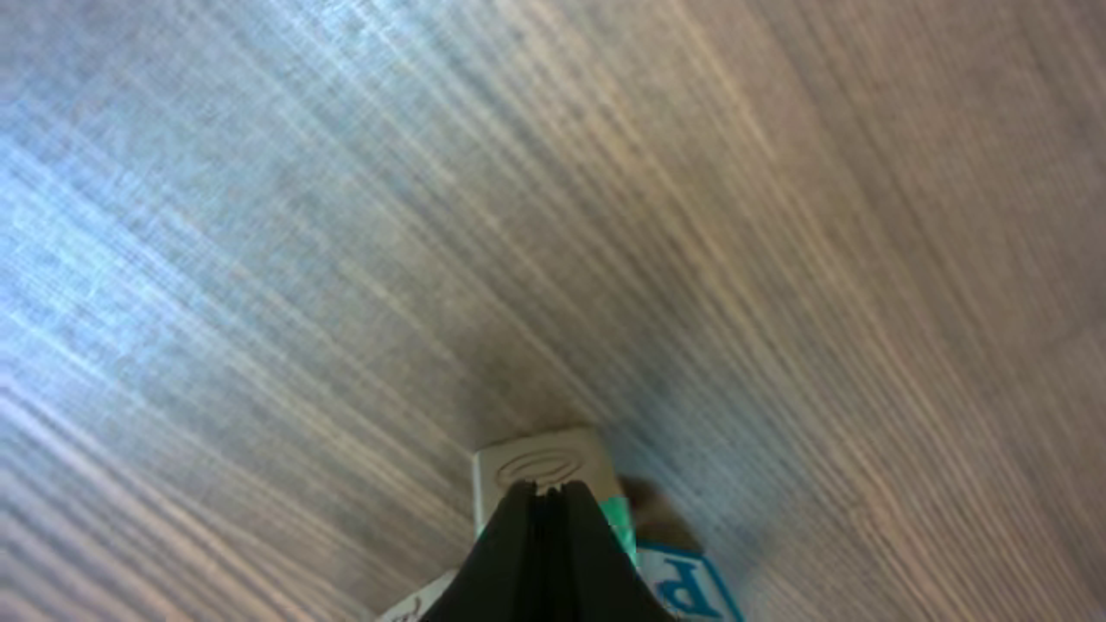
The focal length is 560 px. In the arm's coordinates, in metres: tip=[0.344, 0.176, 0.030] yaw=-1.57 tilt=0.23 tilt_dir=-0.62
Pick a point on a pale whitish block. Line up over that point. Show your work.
Pale whitish block: pixel (550, 458)
Spot straight below the gripper: (526, 406)
Offset right in the picture ≈ 0.005 m
Offset up in the picture ≈ -0.009 m
Picture right, in the arm's axes = (cos(yaw), sin(yaw)) = (cos(-1.57), sin(-1.57)) = (0.001, -1.000)
Picture up, in the arm's axes = (-sin(yaw), cos(yaw)) = (1.000, 0.001)
Move = offset right × picture right + offset up × picture up = 0.005 × (0.001, -1.000) + (-0.009) × (1.000, 0.001) = (-0.009, -0.005) m
New position = tip + move = (0.344, 0.176) + (-0.009, -0.005) = (0.335, 0.171) m
Length of the move = √((-0.009)² + (-0.005)²) = 0.010 m
Lined up before the move (within 0.02 m)? 0.010 < 0.02, so yes
